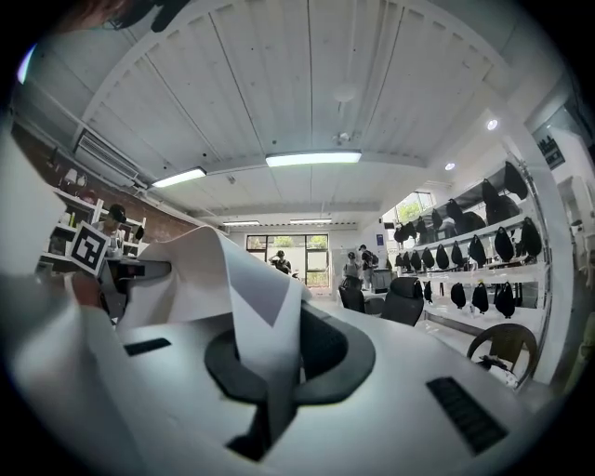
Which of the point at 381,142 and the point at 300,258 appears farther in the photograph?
the point at 300,258

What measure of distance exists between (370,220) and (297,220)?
2383 mm

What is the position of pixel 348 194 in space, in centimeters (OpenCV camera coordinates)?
(123.0, -88.4, 315.9)

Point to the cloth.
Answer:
(214, 279)

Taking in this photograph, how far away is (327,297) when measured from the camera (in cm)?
447.2

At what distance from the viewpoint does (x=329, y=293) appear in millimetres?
4525

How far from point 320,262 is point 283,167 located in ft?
11.276

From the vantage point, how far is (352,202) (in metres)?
3.526

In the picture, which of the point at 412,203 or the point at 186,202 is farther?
the point at 412,203

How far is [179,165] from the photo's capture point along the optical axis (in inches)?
77.18

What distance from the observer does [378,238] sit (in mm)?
4699

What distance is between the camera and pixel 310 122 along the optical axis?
1.432 meters

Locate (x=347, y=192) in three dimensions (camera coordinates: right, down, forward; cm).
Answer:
(117.1, -90.0, 306.1)

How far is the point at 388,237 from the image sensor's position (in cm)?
472.1

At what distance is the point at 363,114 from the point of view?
1260 millimetres

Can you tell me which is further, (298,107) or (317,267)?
(317,267)

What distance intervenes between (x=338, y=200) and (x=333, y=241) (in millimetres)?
1800

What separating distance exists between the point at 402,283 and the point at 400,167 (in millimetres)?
1848
